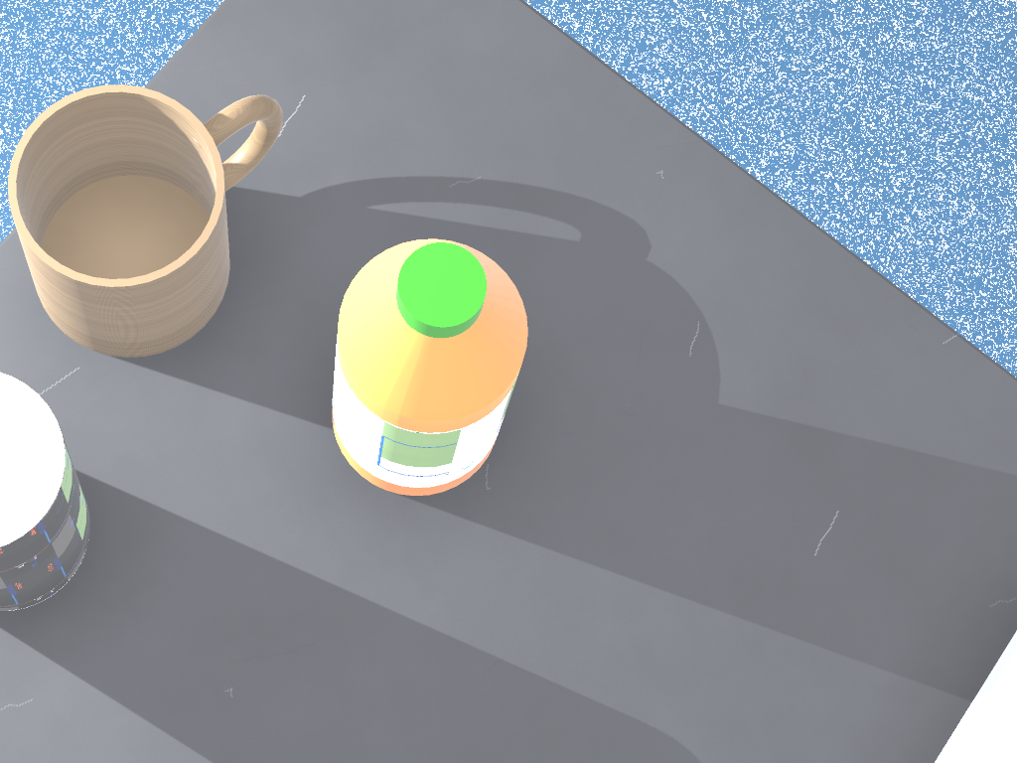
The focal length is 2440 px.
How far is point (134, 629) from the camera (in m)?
0.953
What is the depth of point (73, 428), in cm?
97.2
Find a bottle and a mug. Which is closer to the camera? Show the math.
Bottle: pixel (425, 365), depth ~ 84.3 cm
Mug: pixel (131, 213), depth ~ 99.3 cm
Comparison: 84.3 < 99.3
Answer: bottle
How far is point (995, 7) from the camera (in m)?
1.795
